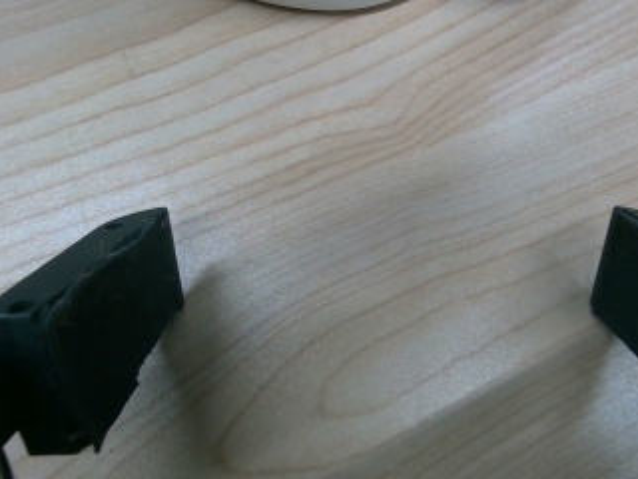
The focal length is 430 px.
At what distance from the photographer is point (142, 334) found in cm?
7.5

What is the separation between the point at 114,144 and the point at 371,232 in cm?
7.2

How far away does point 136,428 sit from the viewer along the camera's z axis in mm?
92

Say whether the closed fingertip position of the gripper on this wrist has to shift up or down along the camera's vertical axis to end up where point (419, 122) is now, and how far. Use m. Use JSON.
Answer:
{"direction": "up", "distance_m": 0.034}

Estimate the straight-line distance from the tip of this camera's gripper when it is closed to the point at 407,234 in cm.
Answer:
0.8

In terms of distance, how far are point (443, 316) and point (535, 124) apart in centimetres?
6.0

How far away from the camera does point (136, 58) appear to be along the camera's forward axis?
13.1 centimetres

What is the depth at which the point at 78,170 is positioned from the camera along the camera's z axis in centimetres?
11.6

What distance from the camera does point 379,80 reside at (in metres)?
0.121

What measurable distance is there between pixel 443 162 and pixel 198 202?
0.063 metres

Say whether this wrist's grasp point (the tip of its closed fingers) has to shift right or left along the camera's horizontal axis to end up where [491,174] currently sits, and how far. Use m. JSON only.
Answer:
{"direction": "right", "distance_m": 0.025}

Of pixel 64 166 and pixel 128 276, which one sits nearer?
pixel 128 276

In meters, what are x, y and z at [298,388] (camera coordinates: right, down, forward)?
(-0.004, 0.031, 0.092)

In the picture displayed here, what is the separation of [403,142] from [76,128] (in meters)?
0.088

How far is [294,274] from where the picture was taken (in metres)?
0.102

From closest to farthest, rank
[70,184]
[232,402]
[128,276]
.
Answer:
[128,276] < [232,402] < [70,184]

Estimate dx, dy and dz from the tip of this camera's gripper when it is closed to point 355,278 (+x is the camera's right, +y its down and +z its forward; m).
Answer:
(-0.011, 0.007, -0.010)

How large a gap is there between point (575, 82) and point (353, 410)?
0.107 m

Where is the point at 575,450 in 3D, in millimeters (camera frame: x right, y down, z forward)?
(52, 42, 82)

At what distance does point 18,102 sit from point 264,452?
0.376 feet

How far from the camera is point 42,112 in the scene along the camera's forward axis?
0.125 metres

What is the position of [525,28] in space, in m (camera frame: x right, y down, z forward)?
(0.062, -0.064, 0.125)

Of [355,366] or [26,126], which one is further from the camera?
[26,126]

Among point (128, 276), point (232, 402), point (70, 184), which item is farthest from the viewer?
point (70, 184)

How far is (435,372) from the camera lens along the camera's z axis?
91mm

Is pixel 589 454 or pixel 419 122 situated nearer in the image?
pixel 589 454

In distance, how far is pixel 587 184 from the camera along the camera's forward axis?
104 millimetres
